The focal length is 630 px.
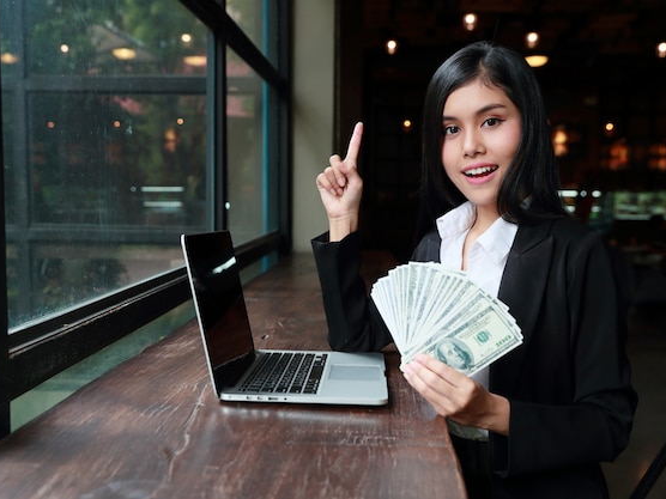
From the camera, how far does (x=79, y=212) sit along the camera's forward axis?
151 cm

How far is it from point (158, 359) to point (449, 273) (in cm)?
72

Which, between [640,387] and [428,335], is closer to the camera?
[428,335]

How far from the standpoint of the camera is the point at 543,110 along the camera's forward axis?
1.18 metres

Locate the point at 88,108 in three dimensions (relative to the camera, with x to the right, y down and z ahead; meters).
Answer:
(-0.60, -0.35, 1.57)

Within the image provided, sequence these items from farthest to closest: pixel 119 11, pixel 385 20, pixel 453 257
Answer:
pixel 385 20
pixel 119 11
pixel 453 257

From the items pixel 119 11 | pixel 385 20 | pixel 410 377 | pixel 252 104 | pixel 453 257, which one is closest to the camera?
pixel 410 377

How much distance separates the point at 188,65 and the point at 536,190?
1988 millimetres

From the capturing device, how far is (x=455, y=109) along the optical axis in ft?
3.98

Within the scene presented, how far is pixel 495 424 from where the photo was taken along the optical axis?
1.00m

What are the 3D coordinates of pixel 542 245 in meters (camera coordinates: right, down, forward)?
(0.39, -0.01, 1.18)

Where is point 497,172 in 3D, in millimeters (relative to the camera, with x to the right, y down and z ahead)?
(318, -148, 1218)

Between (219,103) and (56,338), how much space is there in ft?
5.34

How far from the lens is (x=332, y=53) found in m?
4.45

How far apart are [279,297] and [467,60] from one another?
4.54 feet

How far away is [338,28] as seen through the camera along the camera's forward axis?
4.54 m

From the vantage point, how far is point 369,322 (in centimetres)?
146

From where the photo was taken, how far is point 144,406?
1074 mm

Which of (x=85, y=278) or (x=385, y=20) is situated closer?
(x=85, y=278)

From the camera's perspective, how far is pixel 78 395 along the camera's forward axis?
1129 millimetres

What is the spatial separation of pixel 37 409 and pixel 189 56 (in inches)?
77.0

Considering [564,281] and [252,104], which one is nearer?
[564,281]

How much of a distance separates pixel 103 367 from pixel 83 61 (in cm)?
76
